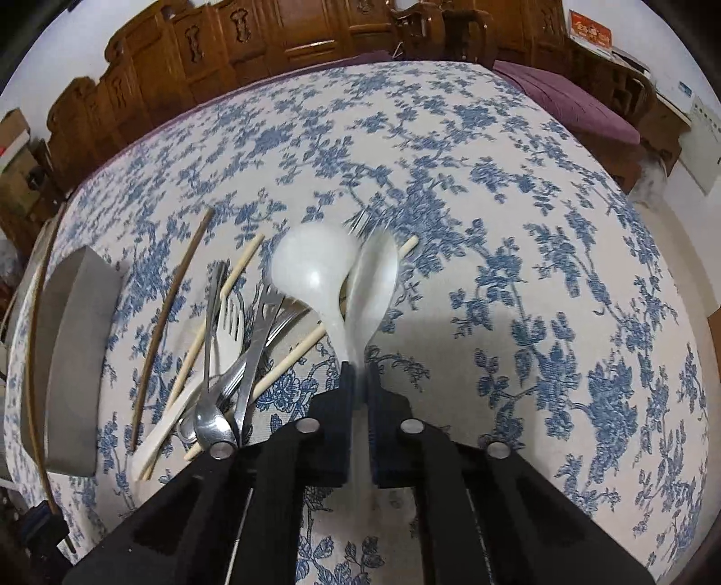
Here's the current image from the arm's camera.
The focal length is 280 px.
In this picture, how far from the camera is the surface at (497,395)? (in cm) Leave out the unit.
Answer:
12.1
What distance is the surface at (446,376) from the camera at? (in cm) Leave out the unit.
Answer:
12.9
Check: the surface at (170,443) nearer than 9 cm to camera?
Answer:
No.
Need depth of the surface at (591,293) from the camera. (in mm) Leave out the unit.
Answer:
135
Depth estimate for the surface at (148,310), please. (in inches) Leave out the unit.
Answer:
7.0
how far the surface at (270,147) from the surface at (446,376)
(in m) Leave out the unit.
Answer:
0.274
